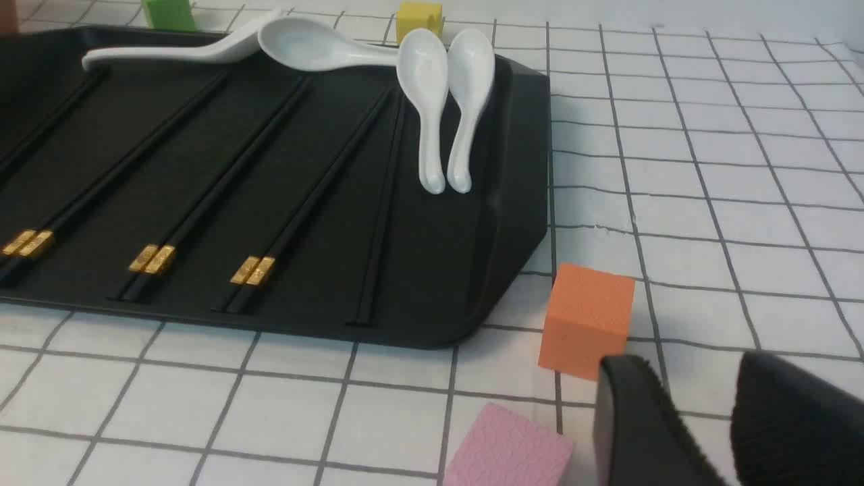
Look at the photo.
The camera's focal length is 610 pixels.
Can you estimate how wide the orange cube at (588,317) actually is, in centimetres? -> Approx. 3.6 cm.
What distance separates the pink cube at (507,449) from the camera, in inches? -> Approx. 9.3 in.
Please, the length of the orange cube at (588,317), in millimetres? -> Approx. 51 mm.
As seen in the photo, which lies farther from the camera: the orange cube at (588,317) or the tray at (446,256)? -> The tray.
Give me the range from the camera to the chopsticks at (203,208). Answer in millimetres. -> Approx. 380 mm.
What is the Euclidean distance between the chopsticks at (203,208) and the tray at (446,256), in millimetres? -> Approx. 156 mm.
